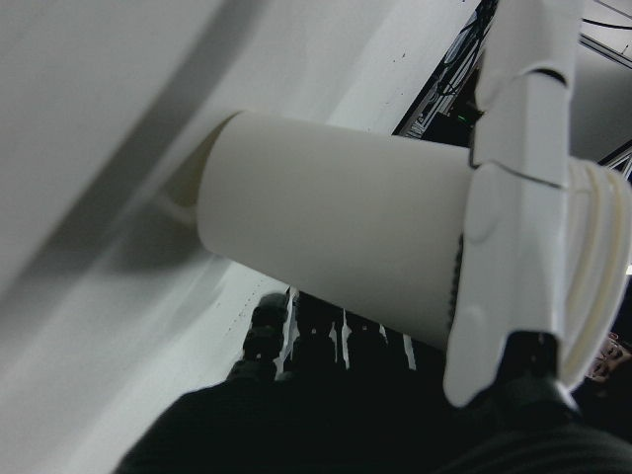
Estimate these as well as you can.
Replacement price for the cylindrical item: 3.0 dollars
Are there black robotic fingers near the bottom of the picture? Yes, black jointed robotic fingers are visible near the bottom.
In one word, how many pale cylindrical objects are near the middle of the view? One
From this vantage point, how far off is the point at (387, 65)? 12.5 in
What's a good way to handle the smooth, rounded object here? Grip its sides gently but firmly.
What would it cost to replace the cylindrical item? Replacing it would cost 3.0 dollars.
